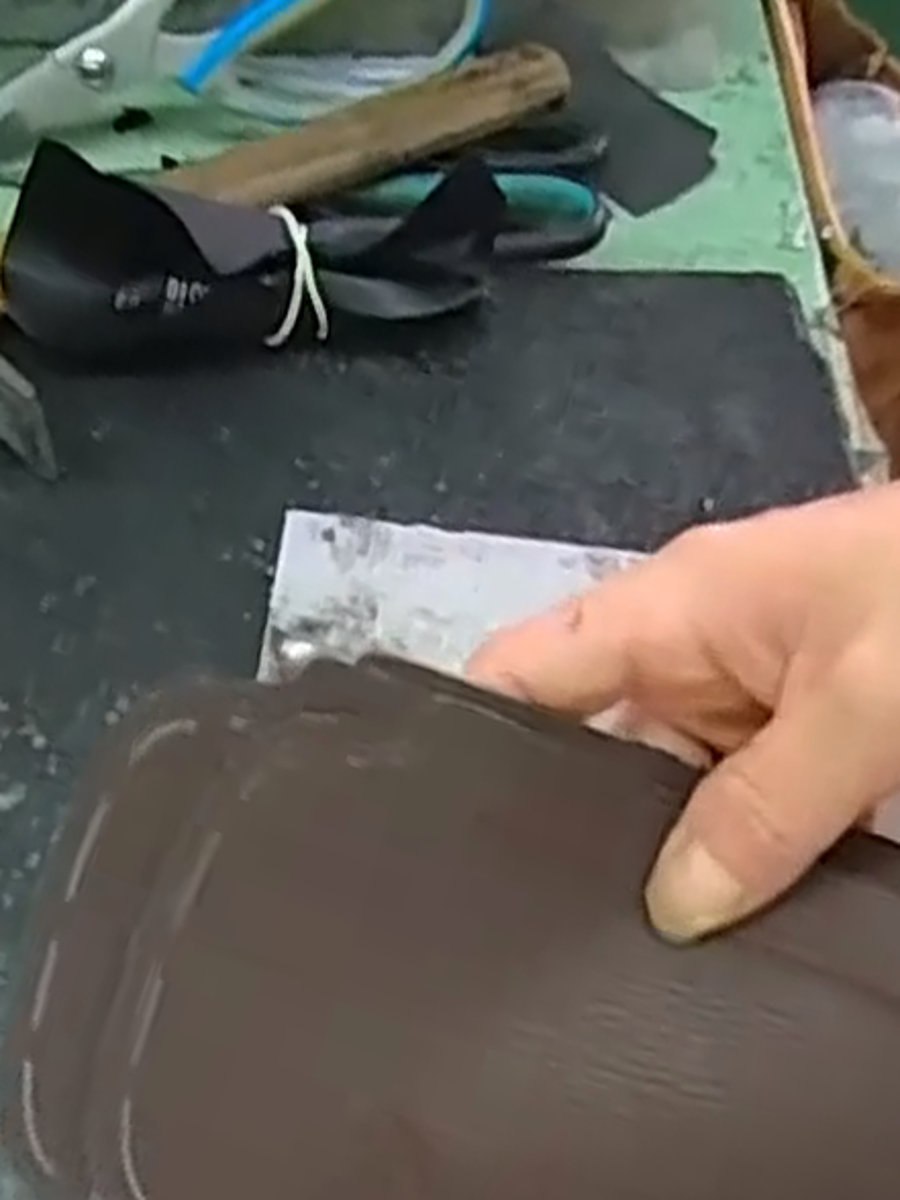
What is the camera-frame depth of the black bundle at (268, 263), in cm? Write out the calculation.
Edge pixels: (3, 247), (489, 270)
True size across the line of sight ~ 12.5 cm
Apparent size = sqrt((489 - 3)**2 + (270 - 247)**2) = 487 px
Focal length ~ 1460 px
Distance from the camera = focal length * true size / apparent size = 1460 * 12.5 / 487 = 37.5 cm
